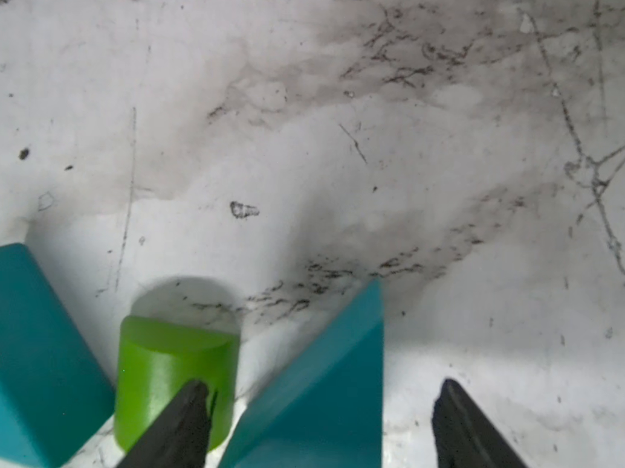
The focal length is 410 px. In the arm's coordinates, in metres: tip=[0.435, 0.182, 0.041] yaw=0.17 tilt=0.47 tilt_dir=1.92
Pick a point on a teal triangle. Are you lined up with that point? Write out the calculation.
Teal triangle: pixel (318, 410)
Where the gripper would land: (328, 413)
Error right in the picture ≈ -0.002 m
Error up in the picture ≈ 0.002 m
Picture right, in the arm's axes = (cos(yaw), sin(yaw)) = (cos(0.17), sin(0.17)) = (0.986, 0.169)
Picture up, in the arm's axes = (-sin(yaw), cos(yaw)) = (-0.169, 0.986)
Move = error right · picture right + error up · picture up = -0.002 · (0.986, 0.169) + 0.002 · (-0.169, 0.986) = (-0.002, 0.002) m
Target = tip + move = (0.435, 0.182) + (-0.002, 0.002) = (0.433, 0.184) m
Length of the move = √((-0.002)² + 0.002²) = 0.003 m
Lined up (within 0.02 m)? 0.003 < 0.02, so yes
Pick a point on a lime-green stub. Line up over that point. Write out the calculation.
Lime-green stub: pixel (167, 371)
Where the gripper would land: (328, 413)
Error right in the picture ≈ -0.044 m
Error up in the picture ≈ 0.003 m
Picture right, in the arm's axes = (cos(yaw), sin(yaw)) = (cos(0.17), sin(0.17)) = (0.986, 0.169)
Picture up, in the arm's axes = (-sin(yaw), cos(yaw)) = (-0.169, 0.986)
Move = error right · picture right + error up · picture up = -0.044 · (0.986, 0.169) + 0.003 · (-0.169, 0.986) = (-0.044, -0.004) m
Target = tip + move = (0.435, 0.182) + (-0.044, -0.004) = (0.391, 0.178) m
Length of the move = √((-0.044)² + (-0.004)²) = 0.044 m
Lined up already (within 0.02 m)? 0.044 ≥ 0.02, so no
